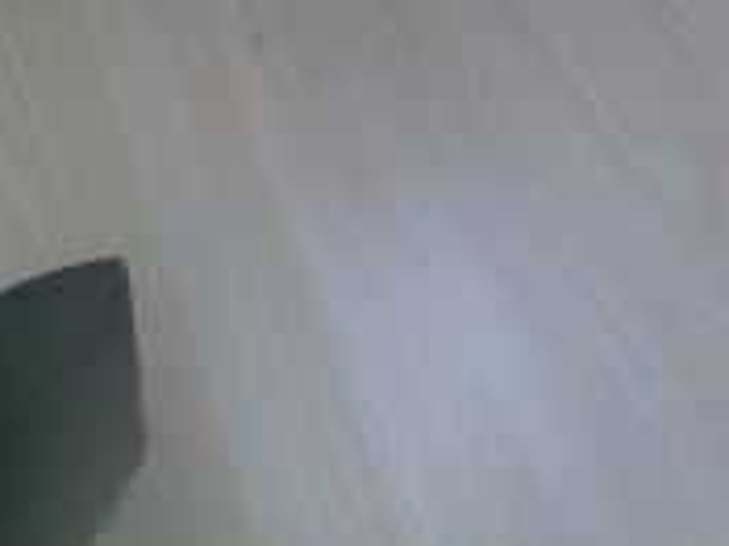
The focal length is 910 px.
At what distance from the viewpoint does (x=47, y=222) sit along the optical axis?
0.24 m

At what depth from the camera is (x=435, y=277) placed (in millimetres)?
218

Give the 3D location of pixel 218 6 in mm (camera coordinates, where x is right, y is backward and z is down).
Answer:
(-41, -266, -78)

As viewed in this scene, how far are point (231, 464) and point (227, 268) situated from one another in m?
0.05

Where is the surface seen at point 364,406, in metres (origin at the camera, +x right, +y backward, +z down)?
(0.001, -0.205, 0.030)

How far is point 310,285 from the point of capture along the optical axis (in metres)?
0.22

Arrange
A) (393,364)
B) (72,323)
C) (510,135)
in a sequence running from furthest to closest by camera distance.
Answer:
(510,135), (393,364), (72,323)

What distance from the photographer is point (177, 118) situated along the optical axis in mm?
247

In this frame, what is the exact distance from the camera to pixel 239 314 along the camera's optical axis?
0.717 feet

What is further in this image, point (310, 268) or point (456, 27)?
point (456, 27)

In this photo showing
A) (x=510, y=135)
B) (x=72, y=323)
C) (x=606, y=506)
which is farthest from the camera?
(x=510, y=135)

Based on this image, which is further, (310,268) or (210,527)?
(310,268)

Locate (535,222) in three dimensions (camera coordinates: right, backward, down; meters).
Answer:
(0.043, -0.223, -0.013)

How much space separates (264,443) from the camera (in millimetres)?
203

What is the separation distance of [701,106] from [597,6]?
0.04m

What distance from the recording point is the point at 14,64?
26.2cm

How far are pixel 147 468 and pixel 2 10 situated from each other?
149mm

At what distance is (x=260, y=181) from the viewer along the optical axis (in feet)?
0.77

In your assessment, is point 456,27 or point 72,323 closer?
point 72,323

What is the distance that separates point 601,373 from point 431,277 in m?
0.05

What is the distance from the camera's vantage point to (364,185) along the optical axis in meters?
0.23

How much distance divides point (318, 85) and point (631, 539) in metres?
0.14

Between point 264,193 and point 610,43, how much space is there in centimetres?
10.5
